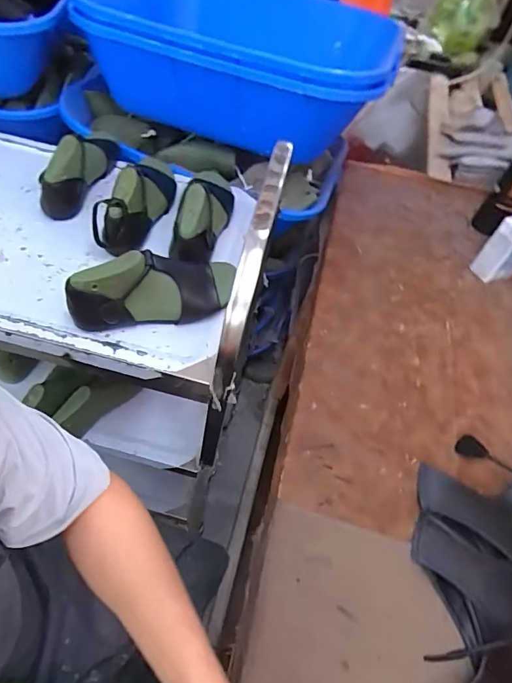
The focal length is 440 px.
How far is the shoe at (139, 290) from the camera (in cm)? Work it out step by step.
Opposite edges: (65, 295), (233, 281)
True size parallel to the image plane ≈ 22.6 cm
Apparent size = √((233 - 65)² + (295 - 281)²) = 169 px
Depth = focal length · true size / apparent size = 440 · 22.6 / 169 = 58.8 cm
